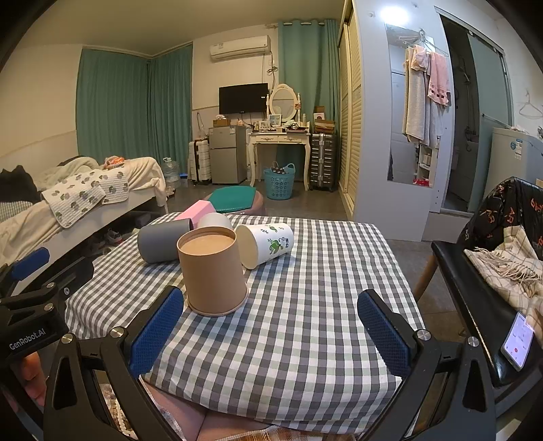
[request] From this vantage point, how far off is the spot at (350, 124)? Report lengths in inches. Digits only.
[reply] 69.7
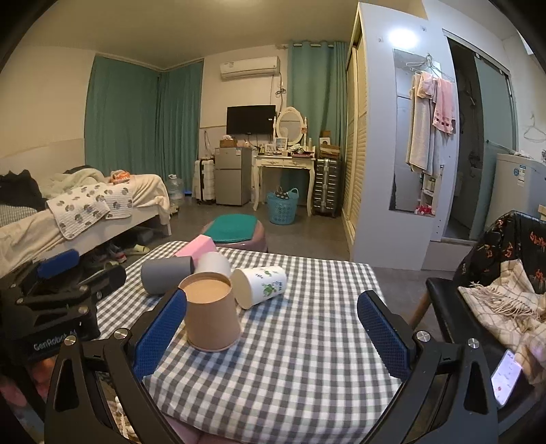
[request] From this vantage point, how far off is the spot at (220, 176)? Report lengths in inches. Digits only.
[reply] 109.3
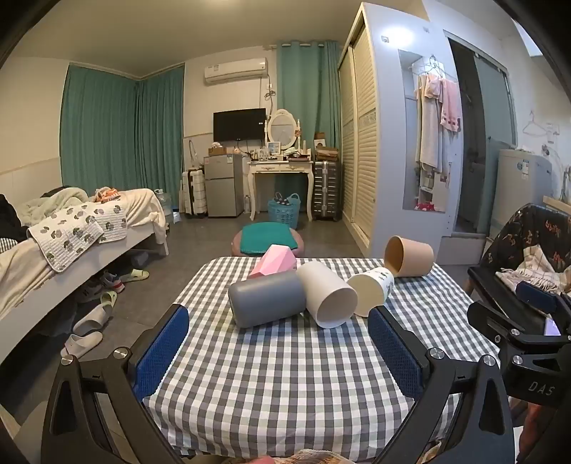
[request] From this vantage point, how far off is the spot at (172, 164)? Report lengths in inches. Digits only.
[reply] 118.3
